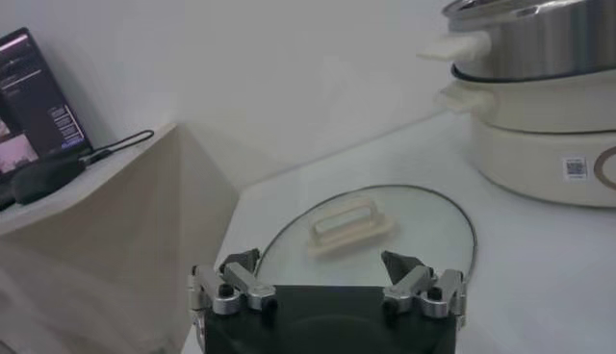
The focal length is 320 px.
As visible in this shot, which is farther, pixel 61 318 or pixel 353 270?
pixel 61 318

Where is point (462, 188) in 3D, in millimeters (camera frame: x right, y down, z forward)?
(209, 13, 430)

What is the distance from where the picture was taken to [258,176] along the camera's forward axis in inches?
28.23

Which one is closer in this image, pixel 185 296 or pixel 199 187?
pixel 199 187

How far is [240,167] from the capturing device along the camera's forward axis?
70.9 cm

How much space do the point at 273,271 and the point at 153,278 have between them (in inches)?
21.83

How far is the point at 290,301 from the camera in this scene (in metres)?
0.149

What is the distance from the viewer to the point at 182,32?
0.591 meters

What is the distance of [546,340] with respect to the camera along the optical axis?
24.2 cm

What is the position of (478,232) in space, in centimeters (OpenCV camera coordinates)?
(19.1, 6.0, 35.5)

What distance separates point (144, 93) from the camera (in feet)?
2.097

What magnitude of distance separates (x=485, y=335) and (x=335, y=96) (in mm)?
492

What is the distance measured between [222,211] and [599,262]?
2.180ft

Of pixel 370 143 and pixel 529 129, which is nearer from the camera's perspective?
pixel 529 129

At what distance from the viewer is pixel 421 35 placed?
59.4 cm

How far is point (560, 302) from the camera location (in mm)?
260

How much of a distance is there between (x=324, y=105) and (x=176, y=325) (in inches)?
29.43
